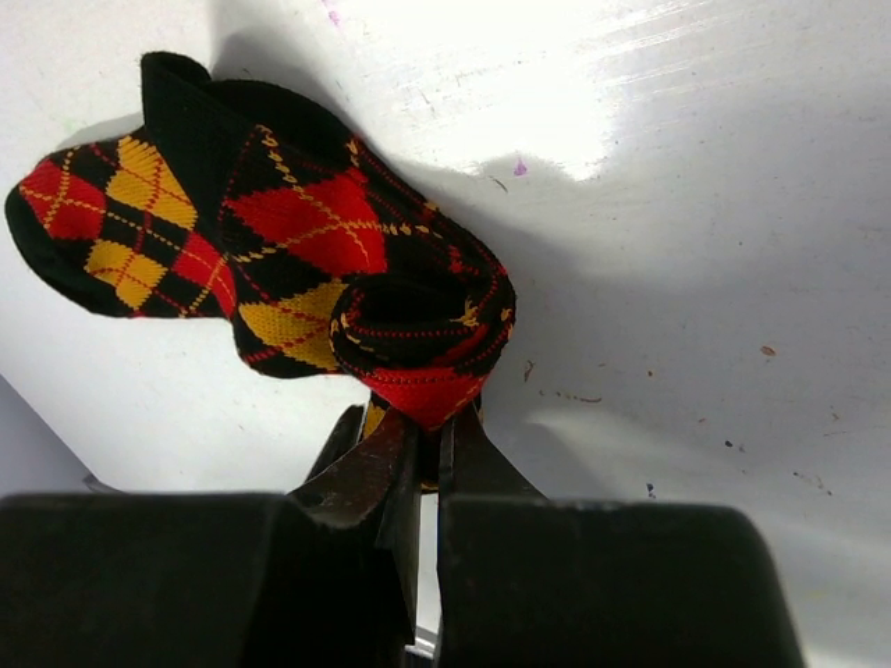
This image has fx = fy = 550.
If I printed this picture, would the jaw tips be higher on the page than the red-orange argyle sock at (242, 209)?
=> no
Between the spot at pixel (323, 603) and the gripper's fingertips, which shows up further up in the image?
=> the gripper's fingertips
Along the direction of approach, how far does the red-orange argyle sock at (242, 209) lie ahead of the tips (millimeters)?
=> 32
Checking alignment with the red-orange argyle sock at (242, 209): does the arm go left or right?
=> left
